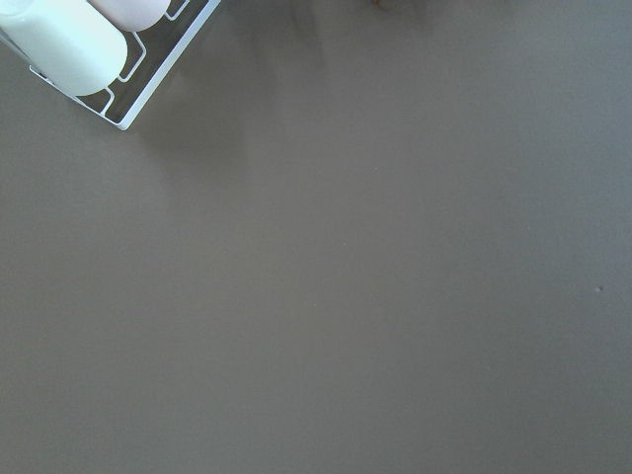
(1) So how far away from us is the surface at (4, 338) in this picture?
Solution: about 17.9in
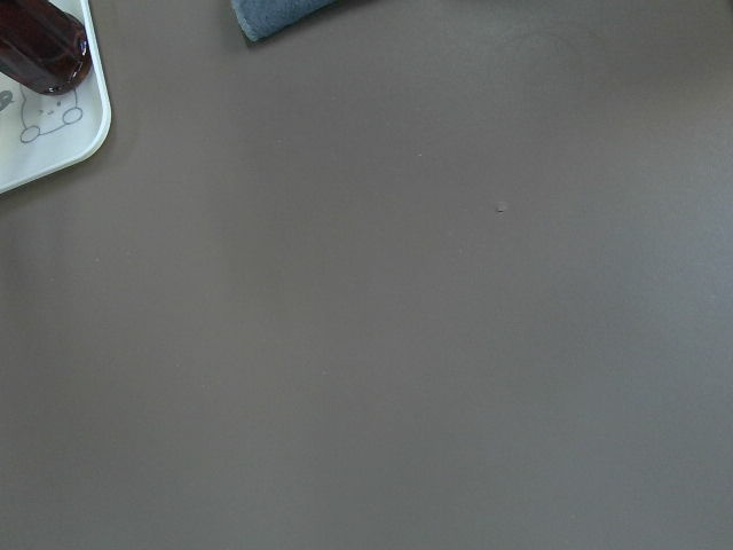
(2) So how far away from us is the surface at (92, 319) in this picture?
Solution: about 15.4in
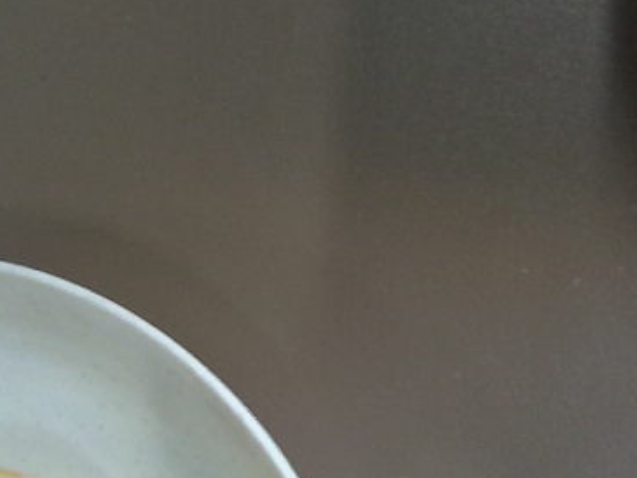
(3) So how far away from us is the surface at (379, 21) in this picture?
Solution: about 7.3in
